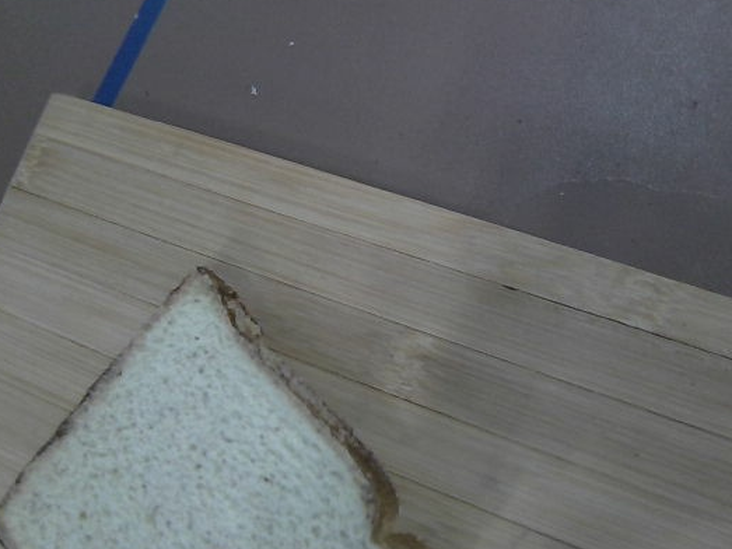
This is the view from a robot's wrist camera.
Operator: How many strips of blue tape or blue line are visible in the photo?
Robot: There is one blue strip visible.
Operator: Of point (x=238, y=200) and the bread located at (x=209, y=504), which lies nearer to the camera?
Robot: The bread located at (x=209, y=504)
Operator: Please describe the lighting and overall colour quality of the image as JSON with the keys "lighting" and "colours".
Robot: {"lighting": "dim", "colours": "muted"}
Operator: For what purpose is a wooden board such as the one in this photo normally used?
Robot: A wooden board of this kind is normally used as a surface for cutting or preparing food.
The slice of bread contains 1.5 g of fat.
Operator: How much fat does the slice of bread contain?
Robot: The slice of bread contains 1.5 g of fat.
Operator: Next, the distance between point (x=400, y=177) and the bread located at (x=209, y=504).
Robot: 13.6 centimeters
